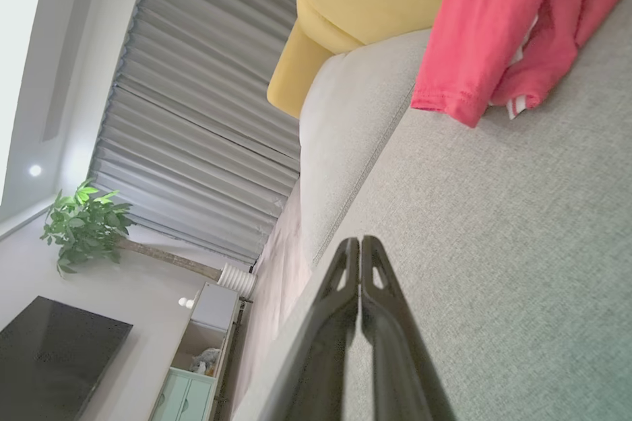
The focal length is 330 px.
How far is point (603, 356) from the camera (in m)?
0.123
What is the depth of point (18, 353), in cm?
204.4
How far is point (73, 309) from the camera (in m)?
2.502
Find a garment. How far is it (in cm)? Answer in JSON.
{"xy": [497, 27], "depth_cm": 18.7}
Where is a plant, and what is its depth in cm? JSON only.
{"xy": [83, 221], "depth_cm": 291.4}
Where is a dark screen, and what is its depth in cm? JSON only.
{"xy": [26, 364], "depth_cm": 202.0}
